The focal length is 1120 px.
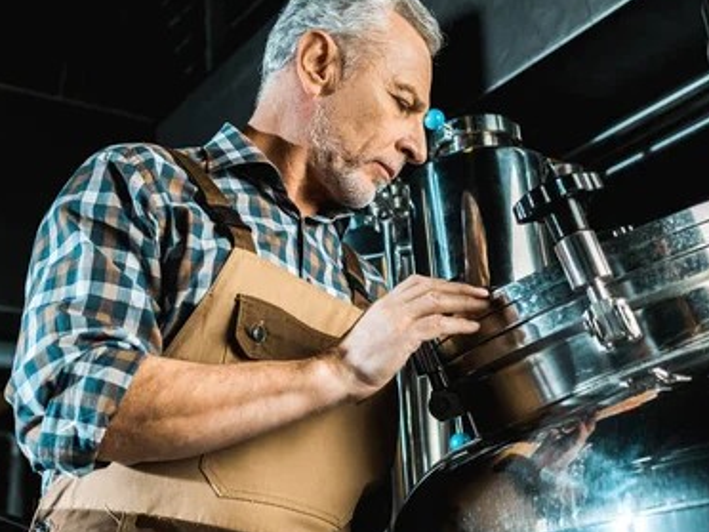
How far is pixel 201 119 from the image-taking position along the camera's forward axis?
316cm

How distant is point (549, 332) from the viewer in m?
1.01

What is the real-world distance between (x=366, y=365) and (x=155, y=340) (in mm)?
244

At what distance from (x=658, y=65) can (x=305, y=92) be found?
0.74 meters

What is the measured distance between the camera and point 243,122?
2.87 metres

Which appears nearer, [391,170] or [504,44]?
[391,170]

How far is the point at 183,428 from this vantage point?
115cm

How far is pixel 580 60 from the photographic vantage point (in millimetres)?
2009

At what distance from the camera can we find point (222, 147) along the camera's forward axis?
4.92ft

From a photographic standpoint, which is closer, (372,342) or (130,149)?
(372,342)

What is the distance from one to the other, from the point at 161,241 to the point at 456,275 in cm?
50

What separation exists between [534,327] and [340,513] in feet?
1.36

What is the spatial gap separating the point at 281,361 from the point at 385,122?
50 centimetres

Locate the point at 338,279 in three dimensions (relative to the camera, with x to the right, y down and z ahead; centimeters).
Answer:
(-2, 2, 156)

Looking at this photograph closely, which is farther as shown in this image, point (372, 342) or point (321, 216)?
point (321, 216)

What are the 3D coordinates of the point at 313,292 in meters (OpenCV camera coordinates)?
(-0.05, 0.03, 1.38)

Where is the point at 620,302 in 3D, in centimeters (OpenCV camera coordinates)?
(22, 3, 94)

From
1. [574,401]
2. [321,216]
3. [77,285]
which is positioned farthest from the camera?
[321,216]

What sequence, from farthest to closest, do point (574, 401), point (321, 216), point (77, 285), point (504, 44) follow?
1. point (504, 44)
2. point (321, 216)
3. point (77, 285)
4. point (574, 401)

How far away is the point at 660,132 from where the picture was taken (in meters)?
2.12

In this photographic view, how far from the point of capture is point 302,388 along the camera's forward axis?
46.3 inches

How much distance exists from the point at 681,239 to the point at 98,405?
58 centimetres

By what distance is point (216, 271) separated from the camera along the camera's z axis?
1.30 meters
